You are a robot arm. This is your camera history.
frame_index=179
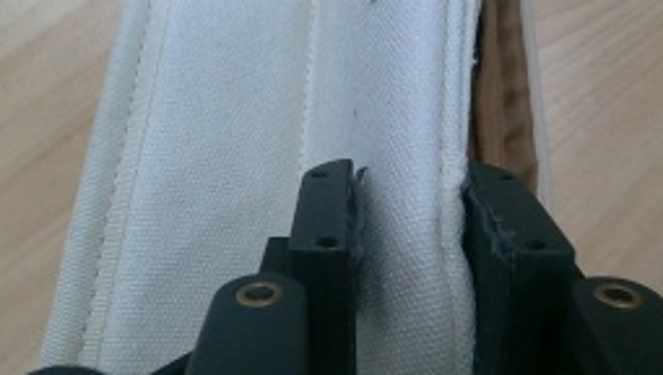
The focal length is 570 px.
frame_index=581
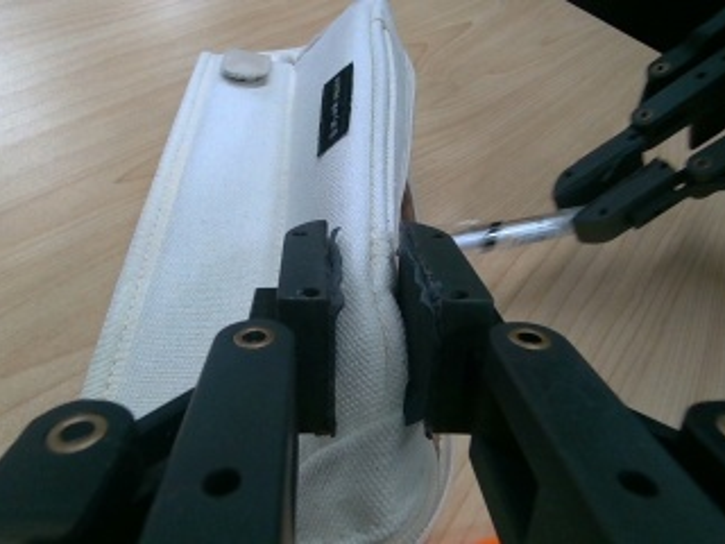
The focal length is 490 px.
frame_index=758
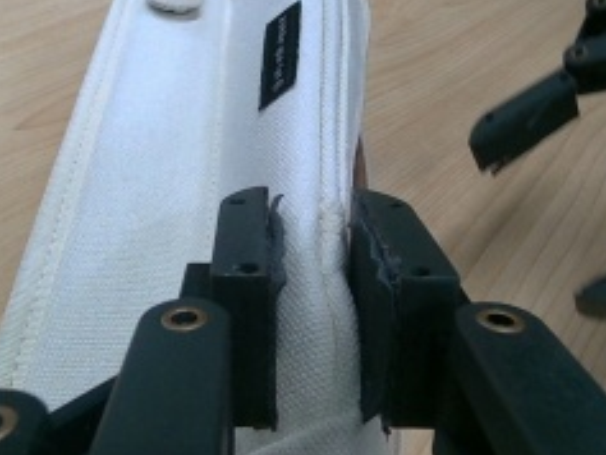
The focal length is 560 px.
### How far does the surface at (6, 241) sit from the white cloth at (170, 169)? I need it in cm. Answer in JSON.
{"estimate_cm": 6.1}

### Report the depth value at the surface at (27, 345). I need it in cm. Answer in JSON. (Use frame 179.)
{"estimate_cm": 14.5}

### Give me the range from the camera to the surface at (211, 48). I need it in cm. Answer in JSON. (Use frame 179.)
{"estimate_cm": 17.8}

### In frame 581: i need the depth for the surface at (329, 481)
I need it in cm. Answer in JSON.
{"estimate_cm": 9.6}

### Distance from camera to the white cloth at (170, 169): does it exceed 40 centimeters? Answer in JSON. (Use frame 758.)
{"estimate": false}

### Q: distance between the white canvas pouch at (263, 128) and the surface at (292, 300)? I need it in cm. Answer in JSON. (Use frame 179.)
{"estimate_cm": 10.0}

